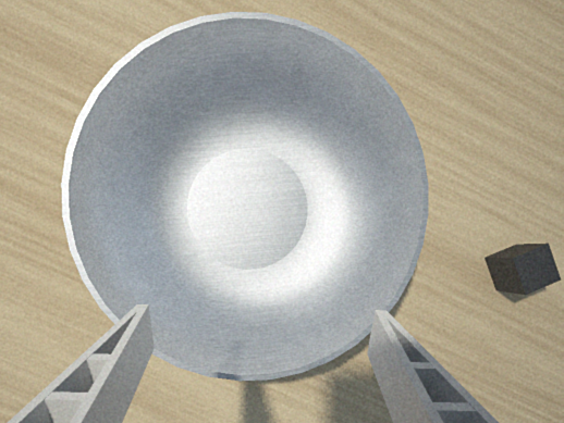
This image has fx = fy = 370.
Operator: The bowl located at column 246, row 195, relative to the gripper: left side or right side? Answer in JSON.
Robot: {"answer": "left"}
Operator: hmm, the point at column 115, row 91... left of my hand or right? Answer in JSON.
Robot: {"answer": "left"}
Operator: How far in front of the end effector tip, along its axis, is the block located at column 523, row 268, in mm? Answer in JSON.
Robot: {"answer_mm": 106}
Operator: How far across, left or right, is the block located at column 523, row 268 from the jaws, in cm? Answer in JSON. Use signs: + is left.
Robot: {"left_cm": -15.7}
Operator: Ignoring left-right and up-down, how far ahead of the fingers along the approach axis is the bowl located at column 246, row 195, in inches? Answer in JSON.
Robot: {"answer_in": 5.0}
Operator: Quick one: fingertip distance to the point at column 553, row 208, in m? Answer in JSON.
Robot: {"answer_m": 0.246}
